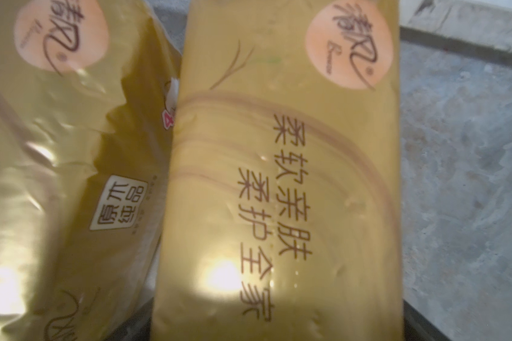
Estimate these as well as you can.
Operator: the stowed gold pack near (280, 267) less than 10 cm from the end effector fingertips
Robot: Yes.
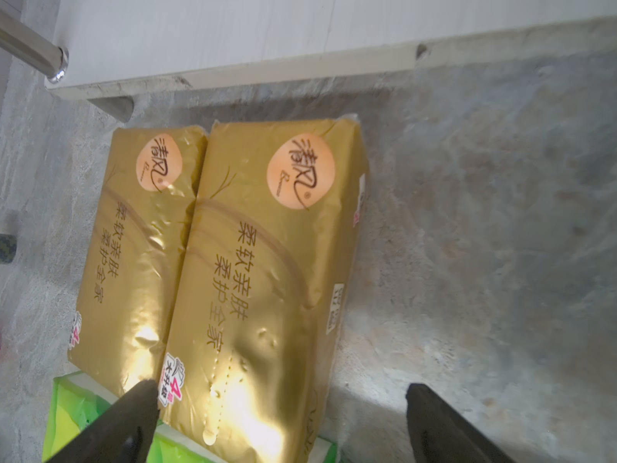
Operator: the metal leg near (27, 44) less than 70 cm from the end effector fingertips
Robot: Yes.
